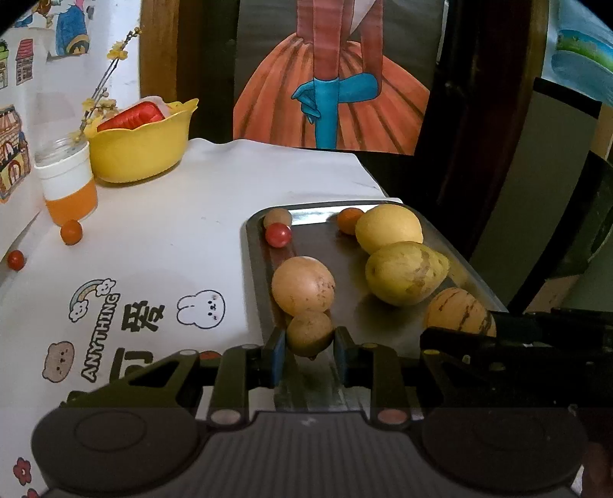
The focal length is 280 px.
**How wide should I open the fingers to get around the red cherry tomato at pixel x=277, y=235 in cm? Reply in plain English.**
I'd say 2.5 cm.

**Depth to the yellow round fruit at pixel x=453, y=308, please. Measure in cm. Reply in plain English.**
Its depth is about 14.8 cm.

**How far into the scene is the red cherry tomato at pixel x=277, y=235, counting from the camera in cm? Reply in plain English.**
The red cherry tomato at pixel x=277, y=235 sits about 26.9 cm away.

